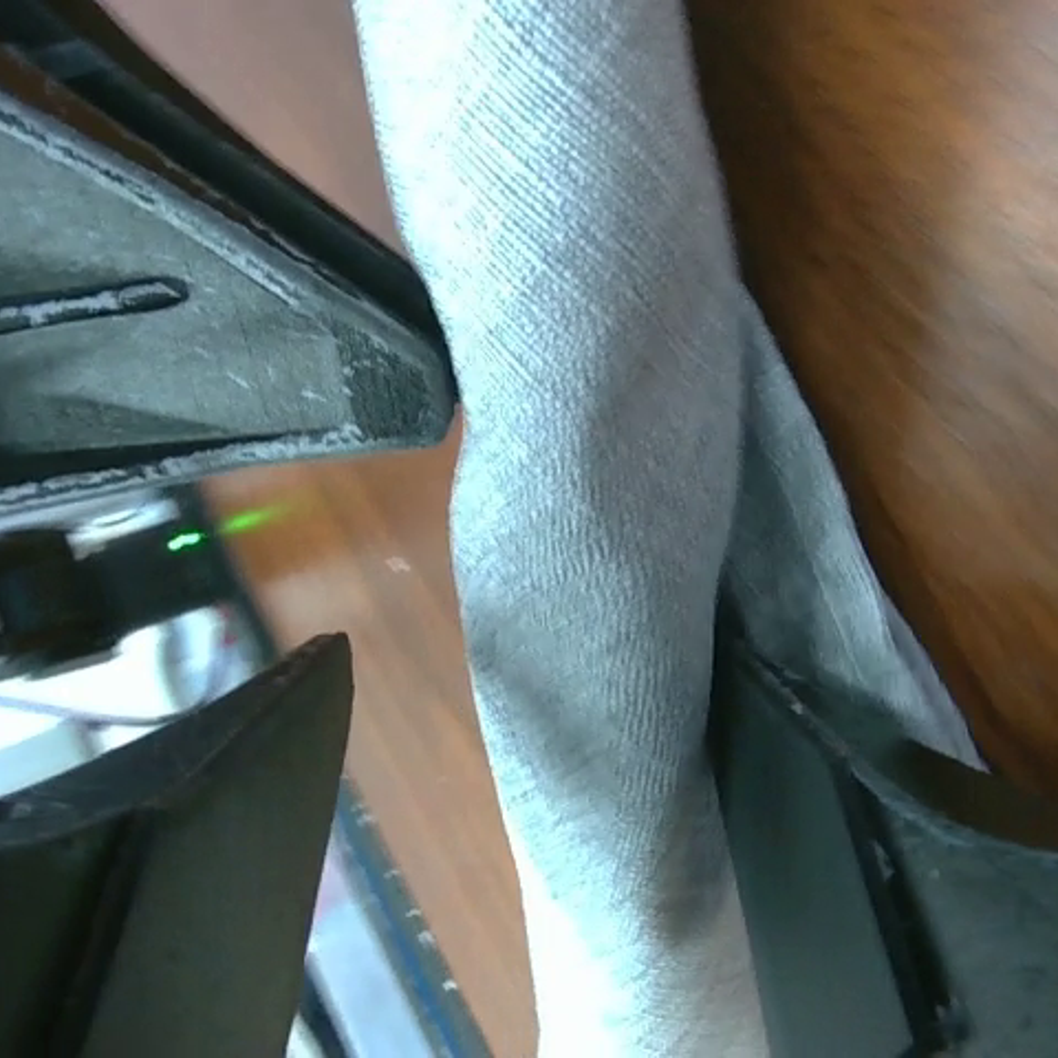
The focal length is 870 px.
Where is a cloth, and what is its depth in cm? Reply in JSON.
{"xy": [543, 133], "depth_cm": 9.0}
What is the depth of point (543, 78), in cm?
8.8
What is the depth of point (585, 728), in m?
0.118
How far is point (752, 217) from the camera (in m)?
0.113
